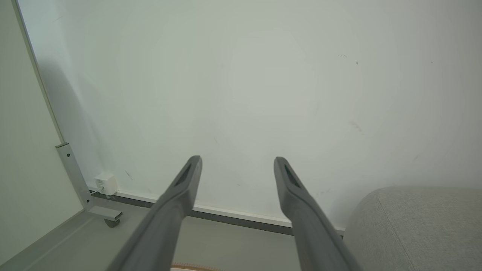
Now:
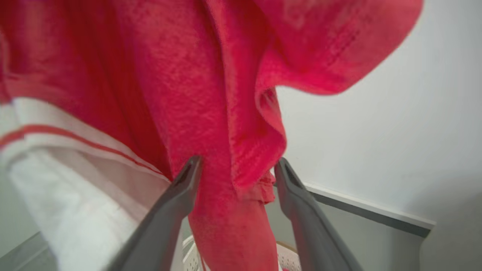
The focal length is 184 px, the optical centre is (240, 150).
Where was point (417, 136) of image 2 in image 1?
[302, 166]
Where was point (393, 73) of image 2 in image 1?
[278, 123]
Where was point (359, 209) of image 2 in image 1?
[278, 231]
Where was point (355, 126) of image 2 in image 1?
[262, 162]
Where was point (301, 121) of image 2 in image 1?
[222, 160]
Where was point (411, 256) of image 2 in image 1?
hidden
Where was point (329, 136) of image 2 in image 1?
[245, 171]
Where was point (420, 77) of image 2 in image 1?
[295, 125]
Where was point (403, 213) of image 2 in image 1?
hidden
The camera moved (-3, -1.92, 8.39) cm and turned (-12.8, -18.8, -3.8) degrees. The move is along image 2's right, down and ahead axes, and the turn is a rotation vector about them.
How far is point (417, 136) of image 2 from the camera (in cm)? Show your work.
Same point in image 1: (302, 166)
Lens distortion: too large to triangulate
Depth ≈ 40.3 cm
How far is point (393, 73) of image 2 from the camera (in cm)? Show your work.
Same point in image 1: (278, 123)
Lens distortion: too large to triangulate
Depth ≈ 37.1 cm
